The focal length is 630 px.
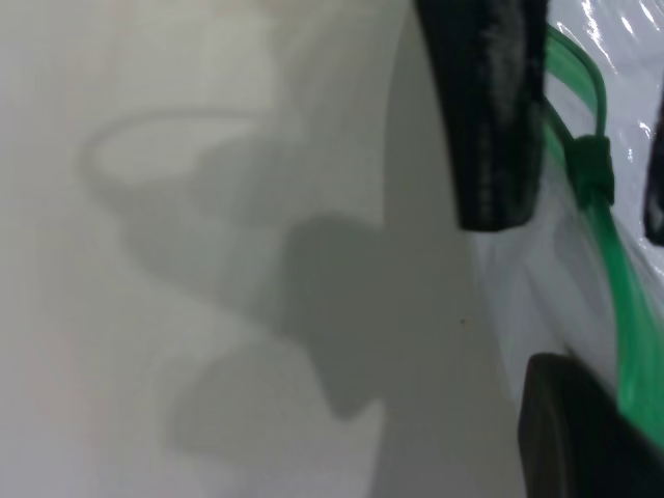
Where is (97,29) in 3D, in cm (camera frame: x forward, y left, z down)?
(24.5, 9.2, -8.7)

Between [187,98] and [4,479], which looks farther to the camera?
[187,98]

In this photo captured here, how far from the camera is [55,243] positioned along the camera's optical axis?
0.200 meters

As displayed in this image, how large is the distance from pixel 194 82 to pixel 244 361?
4.30 inches

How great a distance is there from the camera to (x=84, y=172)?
0.213 meters

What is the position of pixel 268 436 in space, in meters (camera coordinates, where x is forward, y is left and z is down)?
(0.178, 0.020, 0.050)

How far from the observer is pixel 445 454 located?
18.1cm

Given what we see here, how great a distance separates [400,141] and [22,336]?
0.137 m

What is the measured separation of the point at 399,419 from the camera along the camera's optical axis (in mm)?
184

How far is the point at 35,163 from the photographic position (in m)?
0.215

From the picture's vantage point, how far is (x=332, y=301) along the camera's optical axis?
198mm

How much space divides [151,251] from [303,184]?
5.4 centimetres

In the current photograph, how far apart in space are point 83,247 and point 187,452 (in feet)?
0.238

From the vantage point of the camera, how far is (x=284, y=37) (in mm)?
246

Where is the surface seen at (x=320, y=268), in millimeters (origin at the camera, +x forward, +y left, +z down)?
(203, 6, 4)

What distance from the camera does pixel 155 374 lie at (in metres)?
0.183

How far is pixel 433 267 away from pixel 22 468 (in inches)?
5.12

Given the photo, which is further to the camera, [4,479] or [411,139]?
[411,139]

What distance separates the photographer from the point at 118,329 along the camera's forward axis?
18.8 centimetres

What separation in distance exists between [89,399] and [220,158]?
0.089 m
